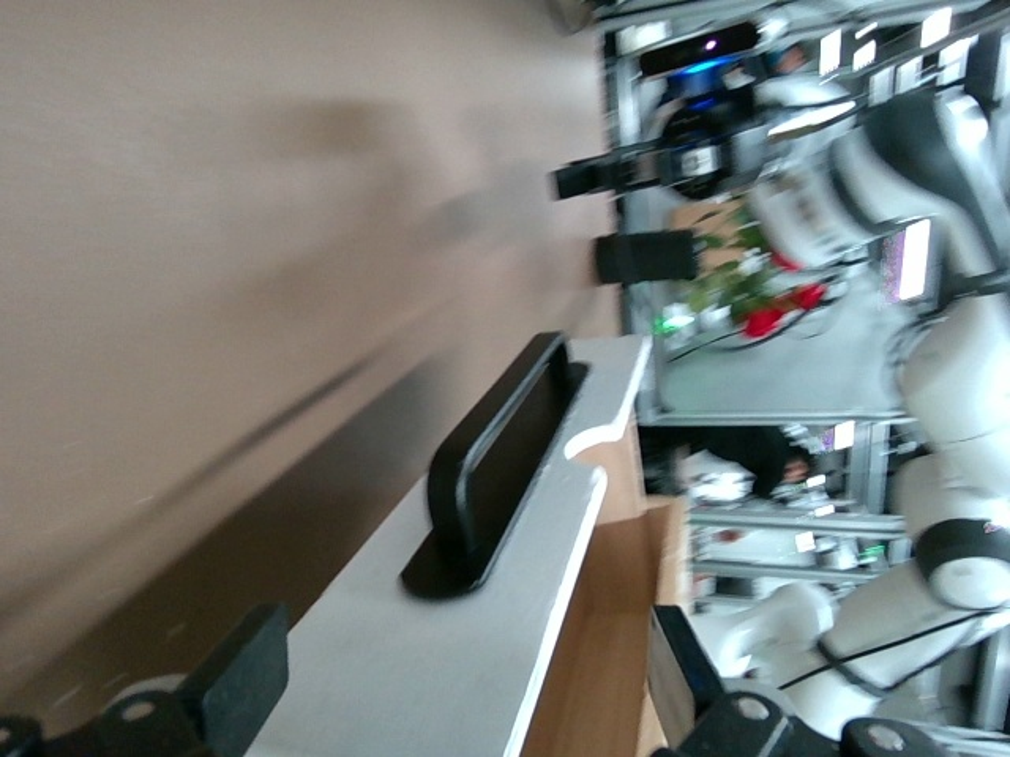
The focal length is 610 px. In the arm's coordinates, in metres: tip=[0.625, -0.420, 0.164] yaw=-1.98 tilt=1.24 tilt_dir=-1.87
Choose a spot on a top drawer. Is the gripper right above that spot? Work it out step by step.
Top drawer: pixel (475, 631)
Spot straight below the gripper: (35, 566)
Gap right in the picture: about 0.023 m
Gap up in the picture: about -0.014 m
Picture right, in the arm's axes = (cos(yaw), sin(yaw)) = (cos(-1.98), sin(-1.98)) = (-0.398, -0.917)
Picture up, in the arm's axes = (-sin(yaw), cos(yaw)) = (0.917, -0.398)
Move = gap right * picture right + gap up * picture up = 0.023 * (-0.398, -0.917) + (-0.014) * (0.917, -0.398) = (-0.022, -0.016) m
New position = tip + move = (0.625, -0.420) + (-0.022, -0.016) = (0.603, -0.436) m
Distance to move = sqrt((-0.022)^2 + (-0.016)^2) = 0.027 m
Lined up (within 0.02 m)? 0.027 >= 0.02, so no
